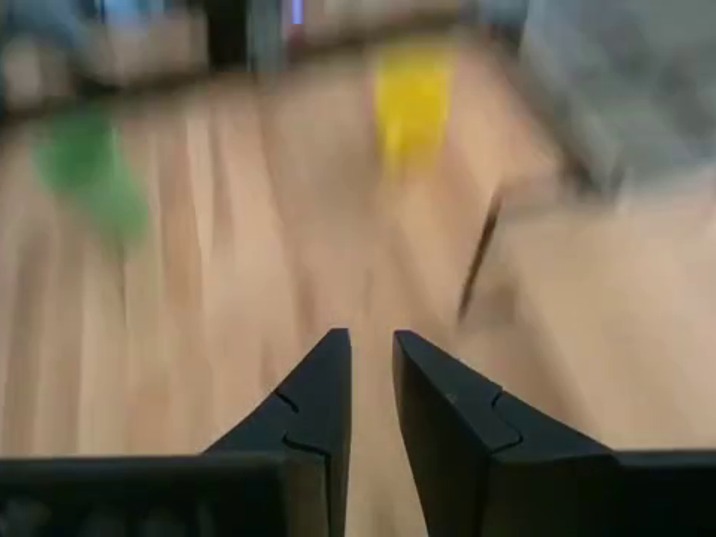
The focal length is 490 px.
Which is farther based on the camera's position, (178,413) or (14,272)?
(14,272)

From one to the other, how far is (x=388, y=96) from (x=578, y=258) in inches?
10.58

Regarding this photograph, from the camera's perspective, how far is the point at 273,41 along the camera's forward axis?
0.676 metres

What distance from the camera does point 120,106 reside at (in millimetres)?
666

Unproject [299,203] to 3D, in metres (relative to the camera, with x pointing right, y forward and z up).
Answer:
(-0.069, 0.565, 0.076)

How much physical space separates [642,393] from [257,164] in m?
0.480

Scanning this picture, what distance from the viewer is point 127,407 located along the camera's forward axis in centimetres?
45.2

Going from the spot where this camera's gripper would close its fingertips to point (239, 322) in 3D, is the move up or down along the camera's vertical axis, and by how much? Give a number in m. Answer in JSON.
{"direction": "down", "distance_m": 0.037}

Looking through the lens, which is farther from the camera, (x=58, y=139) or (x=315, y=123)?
(x=315, y=123)

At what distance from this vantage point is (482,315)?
491 mm

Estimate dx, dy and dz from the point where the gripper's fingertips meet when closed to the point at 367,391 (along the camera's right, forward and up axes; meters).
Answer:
(0.003, 0.346, -0.097)

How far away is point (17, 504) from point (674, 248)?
1.991ft

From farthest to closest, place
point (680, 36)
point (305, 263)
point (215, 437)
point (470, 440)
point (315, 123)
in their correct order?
point (680, 36) > point (315, 123) > point (305, 263) > point (215, 437) > point (470, 440)

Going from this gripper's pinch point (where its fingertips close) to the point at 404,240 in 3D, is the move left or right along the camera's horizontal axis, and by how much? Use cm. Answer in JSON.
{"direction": "right", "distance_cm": 4.5}

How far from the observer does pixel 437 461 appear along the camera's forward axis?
0.264 ft

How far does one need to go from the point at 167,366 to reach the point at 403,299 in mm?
245

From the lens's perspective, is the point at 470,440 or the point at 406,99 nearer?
the point at 470,440

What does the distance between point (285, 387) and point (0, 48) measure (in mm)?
931

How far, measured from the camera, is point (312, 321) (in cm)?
49.1

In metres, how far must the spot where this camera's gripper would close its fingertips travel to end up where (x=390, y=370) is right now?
0.365

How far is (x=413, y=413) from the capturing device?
9.2 centimetres

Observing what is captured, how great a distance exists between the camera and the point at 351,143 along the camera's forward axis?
0.608 m

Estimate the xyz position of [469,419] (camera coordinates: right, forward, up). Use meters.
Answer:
(0.016, 0.069, -0.021)

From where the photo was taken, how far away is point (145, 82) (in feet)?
2.218

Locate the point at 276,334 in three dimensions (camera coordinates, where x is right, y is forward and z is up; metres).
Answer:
(-0.082, 0.485, -0.067)

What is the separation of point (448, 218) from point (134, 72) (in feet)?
1.650

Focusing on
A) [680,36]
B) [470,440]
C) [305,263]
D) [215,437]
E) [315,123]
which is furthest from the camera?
[680,36]
